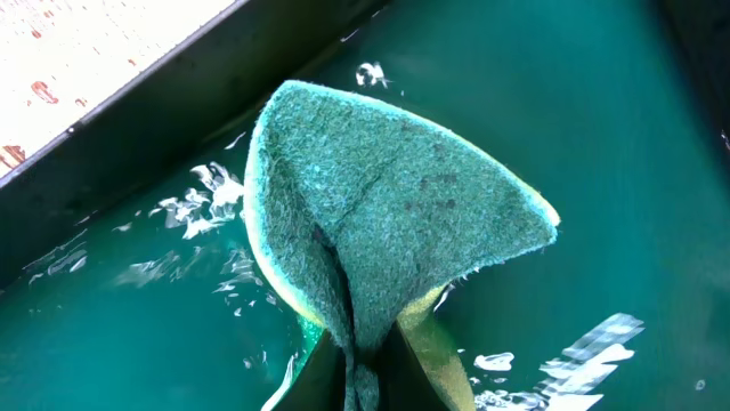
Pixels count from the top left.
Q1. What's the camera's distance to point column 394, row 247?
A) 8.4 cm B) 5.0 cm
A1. A

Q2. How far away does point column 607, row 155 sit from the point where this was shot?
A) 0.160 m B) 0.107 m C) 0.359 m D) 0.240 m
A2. B

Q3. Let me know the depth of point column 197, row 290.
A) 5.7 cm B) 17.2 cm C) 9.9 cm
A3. C

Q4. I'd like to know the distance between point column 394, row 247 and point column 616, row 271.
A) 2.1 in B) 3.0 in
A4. B

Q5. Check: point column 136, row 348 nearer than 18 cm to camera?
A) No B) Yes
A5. B

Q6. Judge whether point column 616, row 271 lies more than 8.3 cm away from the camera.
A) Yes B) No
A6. A

